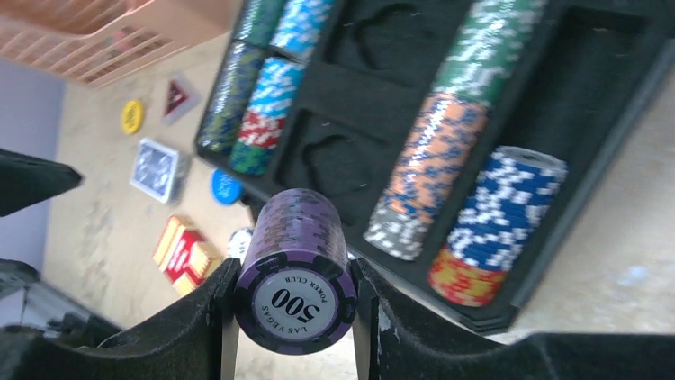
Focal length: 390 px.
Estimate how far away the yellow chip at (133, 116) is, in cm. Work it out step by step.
Real size ≈ 5.2 cm
Opposite edges: (133, 99), (133, 133)
Apparent size = 133 - 99 = 34 px
Distance = focal length × real size / apparent size = 390 × 5.2 / 34 = 59.6 cm
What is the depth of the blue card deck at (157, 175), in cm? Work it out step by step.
Real size ≈ 6.9 cm
Opposite edges: (151, 196), (167, 146)
Apparent size = √((167 - 151)² + (196 - 146)²) = 52 px
Distance = focal length × real size / apparent size = 390 × 6.9 / 52 = 51.8 cm
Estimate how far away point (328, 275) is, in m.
0.120
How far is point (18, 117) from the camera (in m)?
0.722
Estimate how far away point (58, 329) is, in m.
0.663
